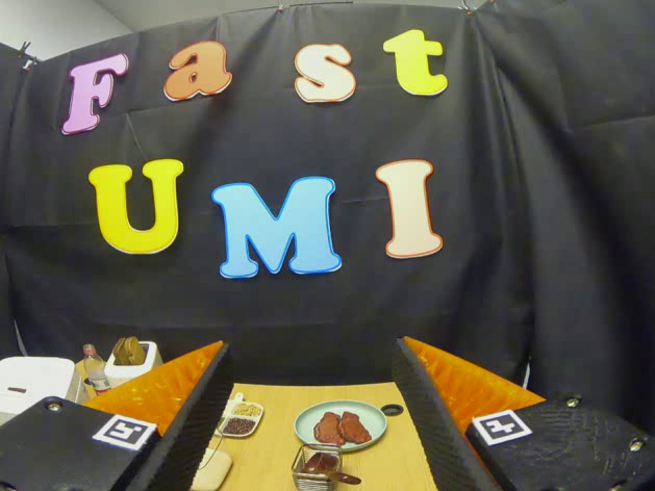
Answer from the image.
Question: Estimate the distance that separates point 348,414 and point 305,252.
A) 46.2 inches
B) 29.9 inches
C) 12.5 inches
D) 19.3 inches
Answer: D)

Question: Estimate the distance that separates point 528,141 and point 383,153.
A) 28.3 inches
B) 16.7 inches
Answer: B)

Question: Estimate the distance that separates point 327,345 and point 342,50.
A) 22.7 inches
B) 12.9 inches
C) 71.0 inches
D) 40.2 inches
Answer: D)

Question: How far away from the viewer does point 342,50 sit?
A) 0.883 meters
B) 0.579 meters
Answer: A)

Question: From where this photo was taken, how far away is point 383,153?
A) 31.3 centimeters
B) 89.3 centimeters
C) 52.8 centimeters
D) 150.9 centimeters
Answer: B)

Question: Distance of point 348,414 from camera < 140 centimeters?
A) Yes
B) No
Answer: A)

